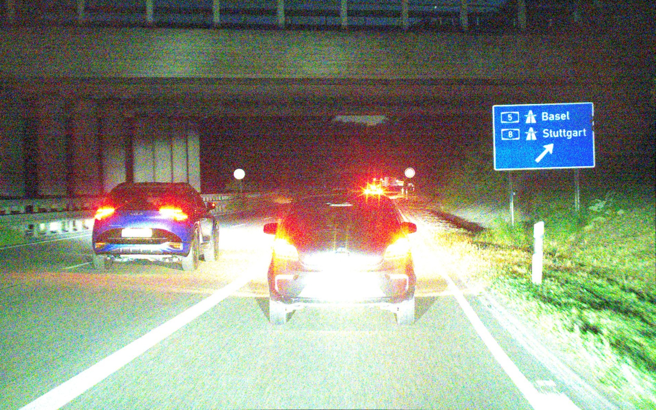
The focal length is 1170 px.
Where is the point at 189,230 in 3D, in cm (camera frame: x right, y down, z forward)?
(-234, 51, 2010)

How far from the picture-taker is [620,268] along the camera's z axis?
2146 centimetres

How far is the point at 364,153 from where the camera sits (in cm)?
1169

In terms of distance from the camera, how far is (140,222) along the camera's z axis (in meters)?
19.8

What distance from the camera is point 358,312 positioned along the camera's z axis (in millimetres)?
11755

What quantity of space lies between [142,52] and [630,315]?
23766 mm

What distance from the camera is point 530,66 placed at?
37.2 m

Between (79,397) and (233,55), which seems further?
(233,55)

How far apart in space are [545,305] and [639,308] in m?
2.17

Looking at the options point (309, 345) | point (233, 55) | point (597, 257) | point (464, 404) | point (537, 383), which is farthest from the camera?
point (233, 55)

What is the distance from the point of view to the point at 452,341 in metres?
11.6

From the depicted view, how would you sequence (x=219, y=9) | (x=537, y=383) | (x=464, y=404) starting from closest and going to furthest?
(x=464, y=404) → (x=537, y=383) → (x=219, y=9)

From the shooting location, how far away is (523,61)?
37.1 metres

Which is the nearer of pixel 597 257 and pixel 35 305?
pixel 35 305

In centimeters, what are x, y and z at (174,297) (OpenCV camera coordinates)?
(-207, 131, 1600)

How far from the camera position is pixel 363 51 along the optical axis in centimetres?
3581

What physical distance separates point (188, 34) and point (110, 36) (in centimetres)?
226

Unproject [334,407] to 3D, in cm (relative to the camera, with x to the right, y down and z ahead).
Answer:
(6, 142, 810)

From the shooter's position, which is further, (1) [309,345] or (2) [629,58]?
(2) [629,58]

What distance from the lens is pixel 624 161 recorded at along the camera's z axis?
3612 centimetres

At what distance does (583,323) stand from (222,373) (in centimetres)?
401

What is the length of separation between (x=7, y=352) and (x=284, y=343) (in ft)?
8.60

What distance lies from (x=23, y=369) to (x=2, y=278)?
32.3ft
